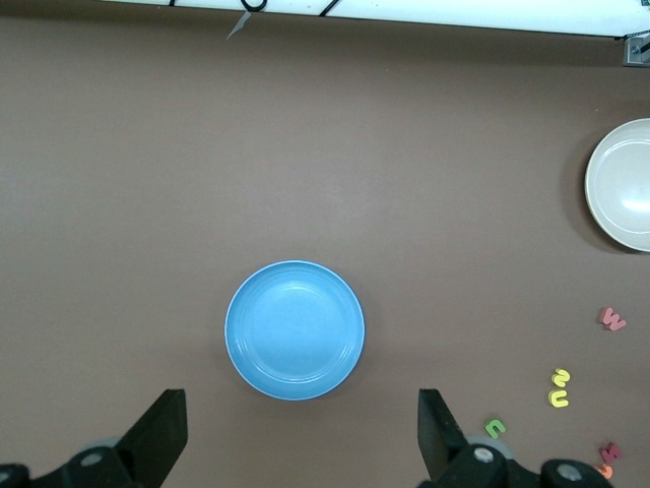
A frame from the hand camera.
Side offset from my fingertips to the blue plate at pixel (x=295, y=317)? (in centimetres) left: 3.9 cm
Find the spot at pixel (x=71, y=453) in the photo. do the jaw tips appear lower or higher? higher
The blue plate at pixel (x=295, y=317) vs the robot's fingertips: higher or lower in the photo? higher
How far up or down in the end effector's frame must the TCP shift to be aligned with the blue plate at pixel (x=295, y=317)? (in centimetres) down: 7.5 cm
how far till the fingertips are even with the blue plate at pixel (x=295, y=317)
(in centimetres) 40.6 cm
